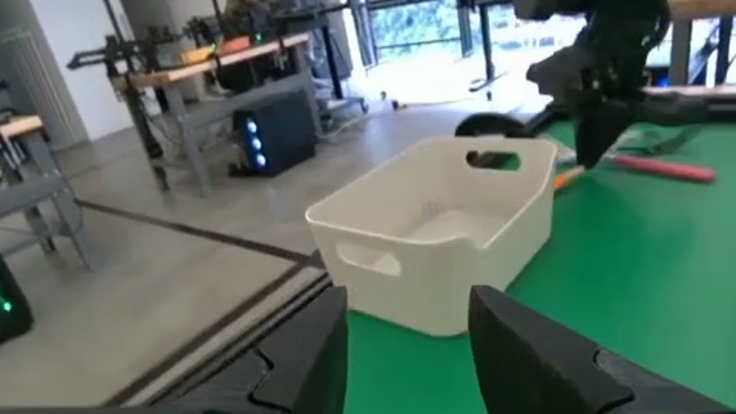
ok so the point at (416, 52) and the point at (715, 121), which one is further away from the camera in this shot
Reply in plain English.
Ranking the point at (416, 52) and the point at (715, 121) by depth, the farther comes out as the point at (416, 52).
What depth does the camera see the point at (502, 298) at, in centimetres? Reply in plain English.
In this image, the depth of the point at (502, 298) is roughly 10 centimeters.
Please estimate how far the point at (198, 132) lies from the point at (715, 121). Answer in centimetres. Reply in plain English.
Measured in 3D, the distance from the point at (198, 132) to the point at (715, 121) is 320 centimeters.
Which is further off, the point at (198, 132) or the point at (393, 132)? Reply in plain English.
Between the point at (198, 132) and the point at (393, 132), the more distant from the lens is the point at (393, 132).
